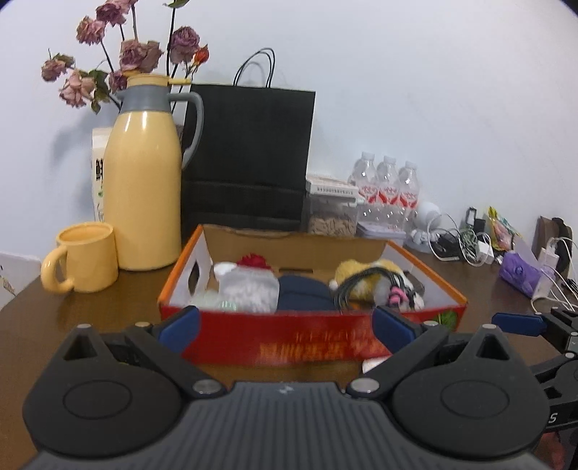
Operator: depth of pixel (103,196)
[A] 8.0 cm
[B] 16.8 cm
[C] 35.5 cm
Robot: C
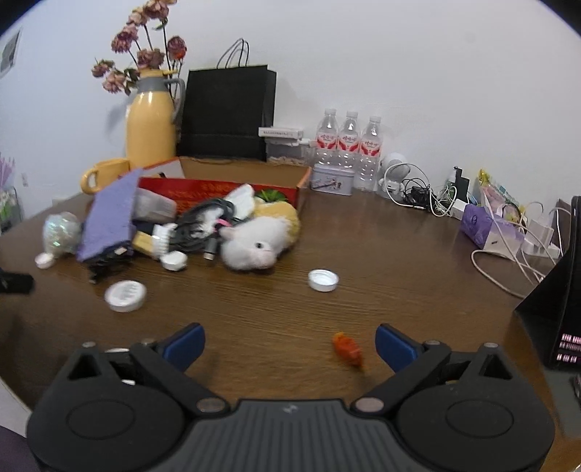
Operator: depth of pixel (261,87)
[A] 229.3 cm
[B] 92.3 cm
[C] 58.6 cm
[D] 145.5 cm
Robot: C
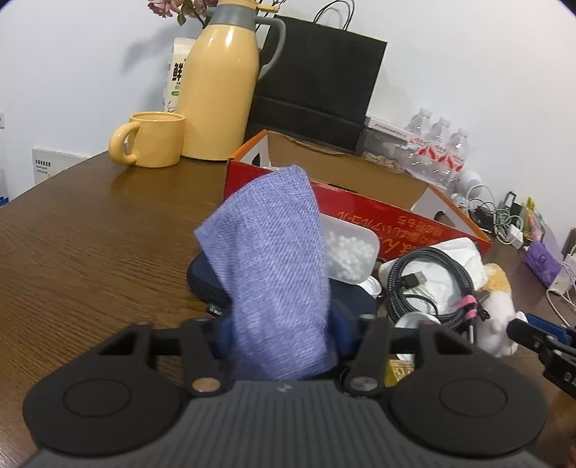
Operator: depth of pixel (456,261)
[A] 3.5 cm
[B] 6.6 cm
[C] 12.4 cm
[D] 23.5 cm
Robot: D
